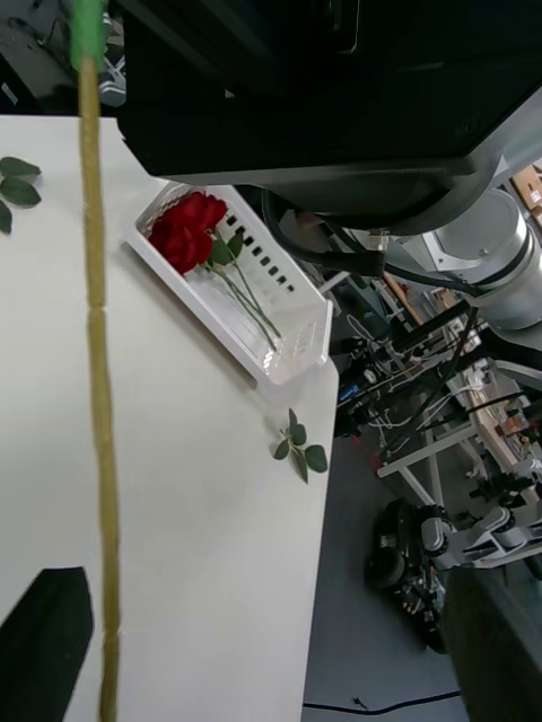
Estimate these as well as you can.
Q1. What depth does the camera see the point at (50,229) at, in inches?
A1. 21.4 in

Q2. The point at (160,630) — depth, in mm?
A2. 385 mm

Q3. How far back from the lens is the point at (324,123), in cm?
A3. 10.7 cm

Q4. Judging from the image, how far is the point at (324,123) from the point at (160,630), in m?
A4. 0.419 m

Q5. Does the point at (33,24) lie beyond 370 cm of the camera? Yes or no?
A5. no

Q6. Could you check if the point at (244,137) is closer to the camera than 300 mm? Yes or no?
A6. yes

